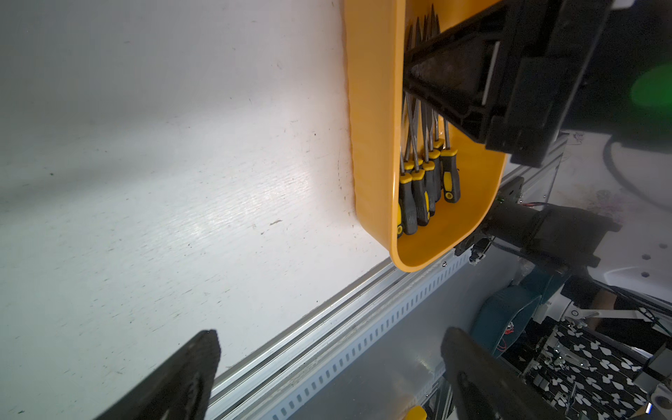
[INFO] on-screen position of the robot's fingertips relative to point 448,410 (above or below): Above.
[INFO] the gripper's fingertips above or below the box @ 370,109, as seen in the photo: Below.
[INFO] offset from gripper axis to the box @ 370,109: Right 27mm / up 71mm.
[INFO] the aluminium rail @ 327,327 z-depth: 284mm.
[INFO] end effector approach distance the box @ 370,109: 113mm.
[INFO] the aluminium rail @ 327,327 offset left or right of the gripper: Left 7mm.
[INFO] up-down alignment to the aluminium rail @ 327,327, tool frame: Down 162mm.
